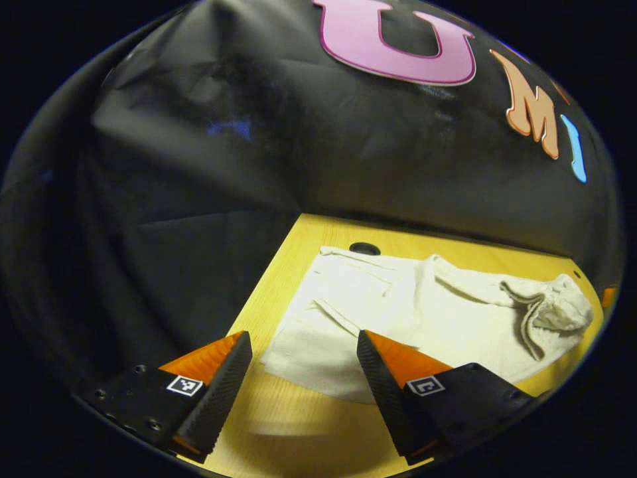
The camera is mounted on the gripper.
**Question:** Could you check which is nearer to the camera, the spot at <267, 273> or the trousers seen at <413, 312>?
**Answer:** Pretty sure it's the trousers seen at <413, 312>.

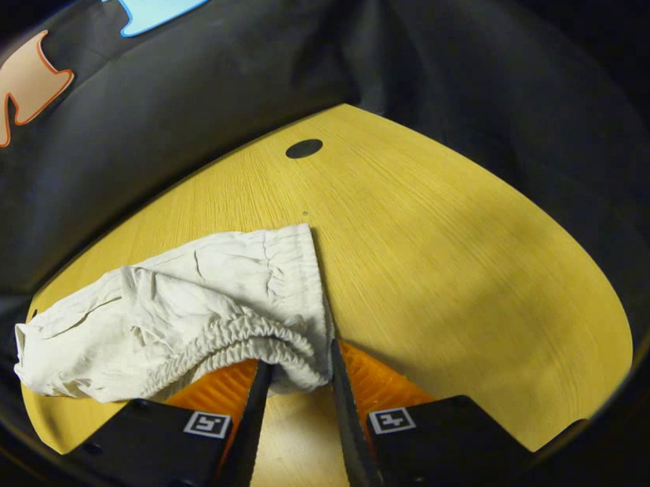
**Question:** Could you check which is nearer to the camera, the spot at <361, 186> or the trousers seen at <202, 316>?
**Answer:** Pretty sure it's the trousers seen at <202, 316>.

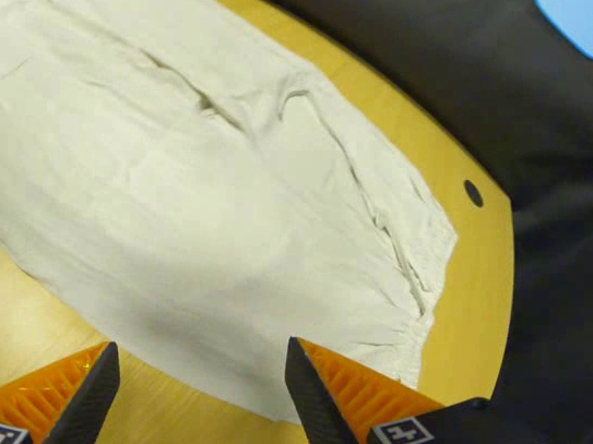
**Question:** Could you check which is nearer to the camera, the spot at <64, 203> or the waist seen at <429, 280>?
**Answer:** Pretty sure it's the spot at <64, 203>.

